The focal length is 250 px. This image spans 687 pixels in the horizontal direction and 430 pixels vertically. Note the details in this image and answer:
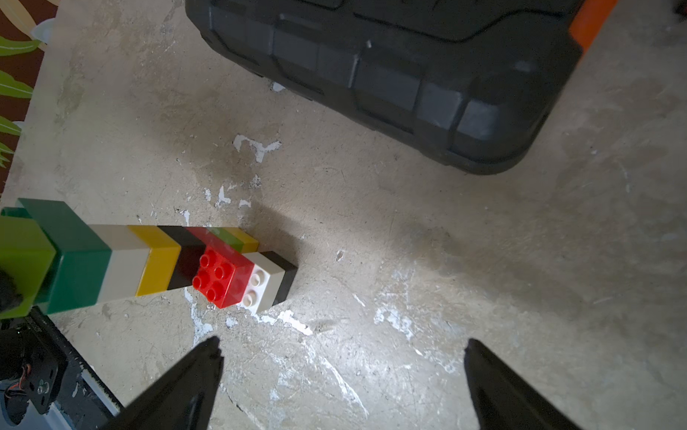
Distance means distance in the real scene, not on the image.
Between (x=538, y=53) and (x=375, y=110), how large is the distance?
0.249ft

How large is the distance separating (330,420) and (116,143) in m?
0.415

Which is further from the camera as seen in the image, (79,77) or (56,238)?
(79,77)

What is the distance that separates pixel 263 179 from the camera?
24.5cm

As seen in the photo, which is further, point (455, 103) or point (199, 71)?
point (199, 71)

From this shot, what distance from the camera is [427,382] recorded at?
0.179 metres

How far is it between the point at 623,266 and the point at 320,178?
8.05 inches

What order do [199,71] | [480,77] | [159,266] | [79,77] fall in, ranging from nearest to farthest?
1. [480,77]
2. [159,266]
3. [199,71]
4. [79,77]

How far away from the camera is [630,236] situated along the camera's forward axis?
149 mm

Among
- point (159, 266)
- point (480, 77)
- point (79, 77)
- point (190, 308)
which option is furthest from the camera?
point (79, 77)

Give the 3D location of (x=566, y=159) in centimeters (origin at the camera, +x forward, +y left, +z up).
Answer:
(16.3, -14.1, 3.3)

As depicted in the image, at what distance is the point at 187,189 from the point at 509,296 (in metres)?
0.316

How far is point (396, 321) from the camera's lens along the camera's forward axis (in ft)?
0.623

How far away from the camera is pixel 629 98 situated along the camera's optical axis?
0.155m

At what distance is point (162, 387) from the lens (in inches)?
2.77

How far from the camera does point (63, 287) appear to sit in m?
0.116

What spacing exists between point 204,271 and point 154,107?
0.851 feet

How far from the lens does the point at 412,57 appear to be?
12.3 centimetres

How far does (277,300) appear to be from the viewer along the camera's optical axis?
0.689 ft

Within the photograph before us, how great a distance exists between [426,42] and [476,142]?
51 millimetres

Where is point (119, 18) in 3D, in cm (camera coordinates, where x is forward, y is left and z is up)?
(36.9, 34.2, 27.8)

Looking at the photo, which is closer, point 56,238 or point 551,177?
point 56,238

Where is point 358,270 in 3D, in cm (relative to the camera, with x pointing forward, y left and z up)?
(20.3, -1.2, -4.1)
